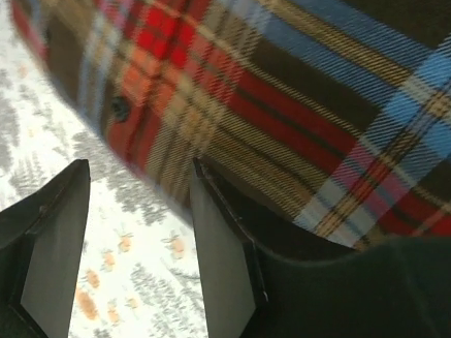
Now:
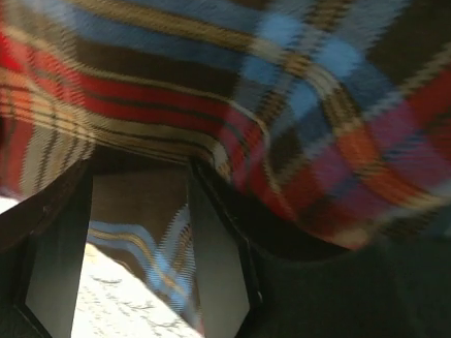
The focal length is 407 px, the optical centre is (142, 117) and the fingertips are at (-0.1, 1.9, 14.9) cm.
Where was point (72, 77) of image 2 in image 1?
[234, 75]
